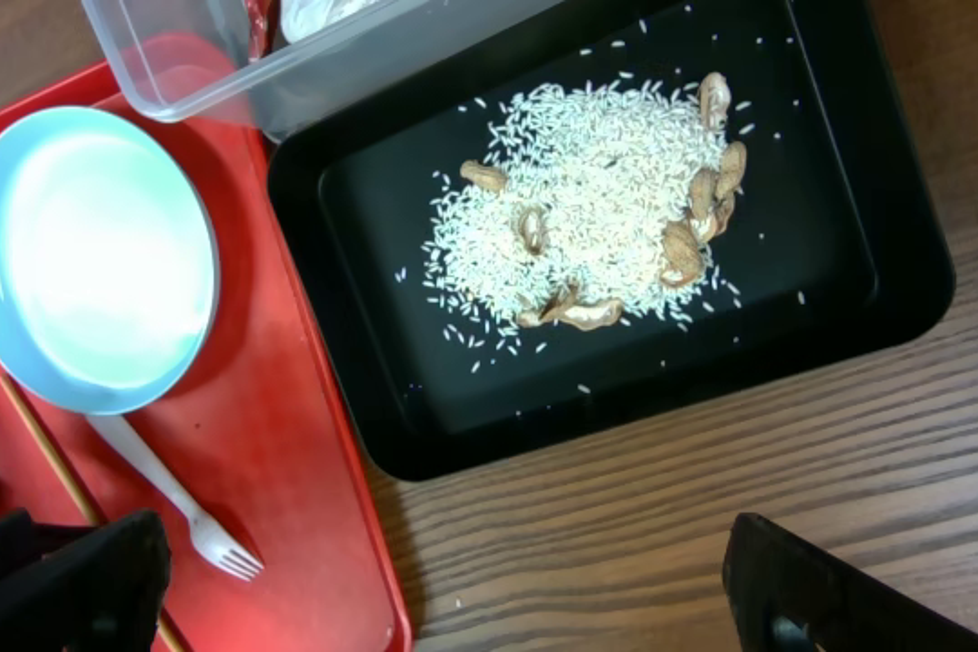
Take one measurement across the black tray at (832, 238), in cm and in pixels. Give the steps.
Physical span ≈ 27.1 cm
Opposite edges: (309, 295), (902, 123)
Span in the image = √((902 - 309)² + (295 - 123)²) = 617 px
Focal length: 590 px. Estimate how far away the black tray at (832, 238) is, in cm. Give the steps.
Distance from the camera = focal length · physical span / span in the image = 590 · 27.1 / 617 = 25.9 cm
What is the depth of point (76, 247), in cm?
36.8
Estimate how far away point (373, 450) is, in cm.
30.5
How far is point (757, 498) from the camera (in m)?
0.301
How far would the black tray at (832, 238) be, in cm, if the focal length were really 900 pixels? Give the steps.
Distance from the camera = focal length · physical span / span in the image = 900 · 27.1 / 617 = 39.5 cm
